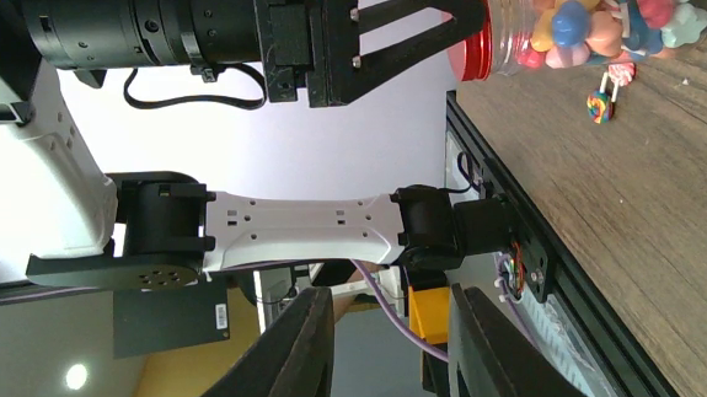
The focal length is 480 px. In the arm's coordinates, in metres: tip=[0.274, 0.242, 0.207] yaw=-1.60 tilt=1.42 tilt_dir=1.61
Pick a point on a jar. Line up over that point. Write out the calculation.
Jar: at (579, 7)
Spot straight below the gripper: right of the image
Gap right in the image ~ -0.161 m
Gap up in the image ~ 0.018 m
Image right, in the arm's axes = (cos(yaw), sin(yaw)) = (cos(-1.60), sin(-1.60)) = (-0.029, -1.000)
Image up, in the arm's axes = (-sin(yaw), cos(yaw)) = (1.000, -0.029)
Move = gap right * image right + gap up * image up = -0.161 * (-0.029, -1.000) + 0.018 * (1.000, -0.029) = (0.023, 0.160) m
Target = tip + move = (0.274, 0.242) + (0.023, 0.160) = (0.297, 0.402) m
Length of the move = sqrt(0.023**2 + 0.160**2) = 0.162 m
Lined up before moving (within 0.02 m)? 0.162 >= 0.02, so no
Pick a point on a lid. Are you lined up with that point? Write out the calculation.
Lid: at (471, 54)
Spot straight below the gripper: right of the image
Gap right in the image ~ -0.158 m
Gap up in the image ~ -0.003 m
Image right, in the arm's axes = (cos(yaw), sin(yaw)) = (cos(-1.60), sin(-1.60)) = (-0.029, -1.000)
Image up, in the arm's axes = (-sin(yaw), cos(yaw)) = (1.000, -0.029)
Move = gap right * image right + gap up * image up = -0.158 * (-0.029, -1.000) + (-0.003) * (1.000, -0.029) = (0.002, 0.158) m
Target = tip + move = (0.274, 0.242) + (0.002, 0.158) = (0.276, 0.400) m
Length of the move = sqrt(0.002**2 + 0.158**2) = 0.158 m
Lined up (within 0.02 m)? 0.158 >= 0.02, so no
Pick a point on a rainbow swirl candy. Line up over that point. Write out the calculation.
Rainbow swirl candy: at (599, 106)
Spot straight below the gripper: right of the image
Gap right in the image ~ -0.230 m
Gap up in the image ~ -0.073 m
Image right, in the arm's axes = (cos(yaw), sin(yaw)) = (cos(-1.60), sin(-1.60)) = (-0.029, -1.000)
Image up, in the arm's axes = (-sin(yaw), cos(yaw)) = (1.000, -0.029)
Move = gap right * image right + gap up * image up = -0.230 * (-0.029, -1.000) + (-0.073) * (1.000, -0.029) = (-0.066, 0.232) m
Target = tip + move = (0.274, 0.242) + (-0.066, 0.232) = (0.208, 0.474) m
Length of the move = sqrt((-0.066)**2 + 0.232**2) = 0.241 m
Lined up before moving (within 0.02 m)? 0.241 >= 0.02, so no
